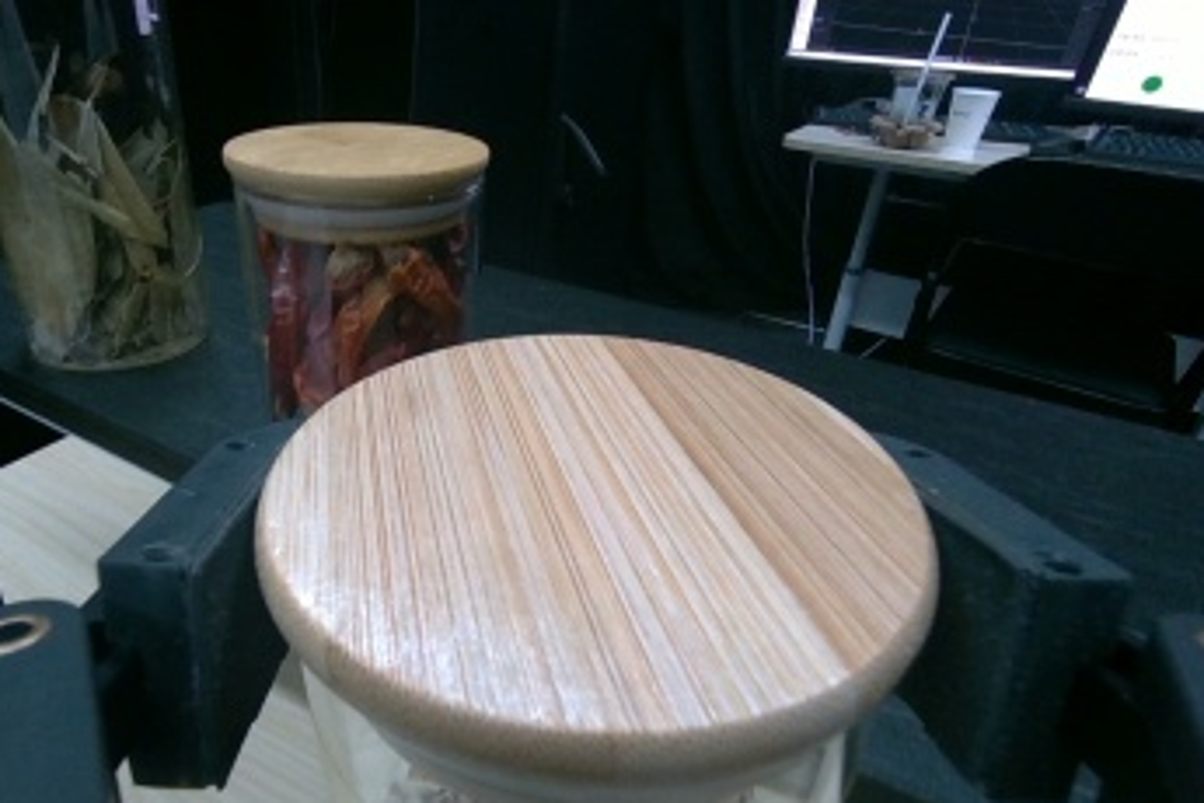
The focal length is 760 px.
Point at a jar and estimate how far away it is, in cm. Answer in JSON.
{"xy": [354, 190], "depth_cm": 17.2}
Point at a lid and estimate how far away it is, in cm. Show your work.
Position in the image: (595, 549)
Endpoints: (259, 576), (933, 576)
Span in pixels = 933 − 259 = 674 px
True span ≈ 5.2 cm
Depth = focal length × true span / span in pixels = 760 × 5.2 / 674 = 5.9 cm
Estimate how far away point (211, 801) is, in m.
0.355
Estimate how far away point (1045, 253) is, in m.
1.261
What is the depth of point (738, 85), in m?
1.995
